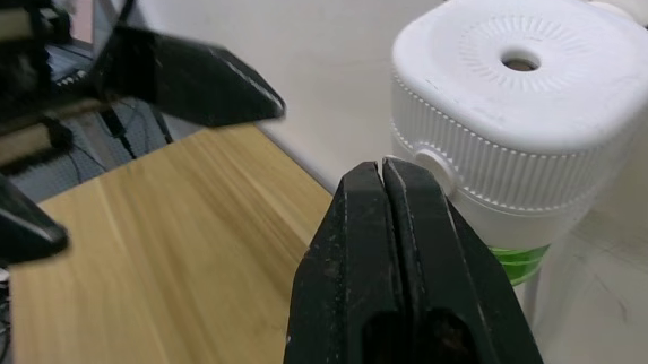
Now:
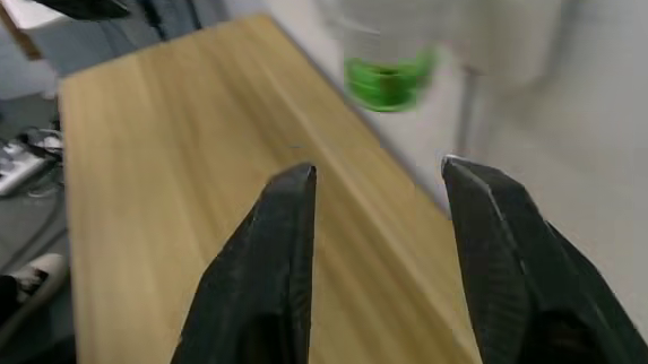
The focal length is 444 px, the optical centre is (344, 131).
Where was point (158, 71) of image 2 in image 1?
[128, 196]
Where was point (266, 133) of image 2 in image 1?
[264, 261]
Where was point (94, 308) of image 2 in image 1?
out of view
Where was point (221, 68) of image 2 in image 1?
[201, 184]
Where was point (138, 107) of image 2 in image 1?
[107, 244]
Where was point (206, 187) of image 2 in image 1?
[200, 342]
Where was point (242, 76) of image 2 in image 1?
[226, 191]
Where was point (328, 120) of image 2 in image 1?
hidden
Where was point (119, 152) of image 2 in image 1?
[85, 305]
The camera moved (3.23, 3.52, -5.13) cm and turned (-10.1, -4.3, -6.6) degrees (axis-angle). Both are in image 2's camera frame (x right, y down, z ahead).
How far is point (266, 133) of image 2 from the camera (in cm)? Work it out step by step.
Match in image 1: (264, 261)
Lens distortion: small
Without the rotation = (264, 261) rotated by (10.1, 4.3, 6.6) degrees = (291, 171)
Shift in y = 171 - 133 = 38 px
Pixels from centre = 171 - 131 = 40 px
Depth = (focal length * move down - pixels from centre * move ahead) / shift = (444 * 3.52 - 40 * (-5.13)) / 38 = (1562.88 - (-205.2)) / 38 = 1768.08 / 38 = 46.5 cm
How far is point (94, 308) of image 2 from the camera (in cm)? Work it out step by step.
Match in image 1: out of view, so can't triangulate
Depth: about 34.9 cm
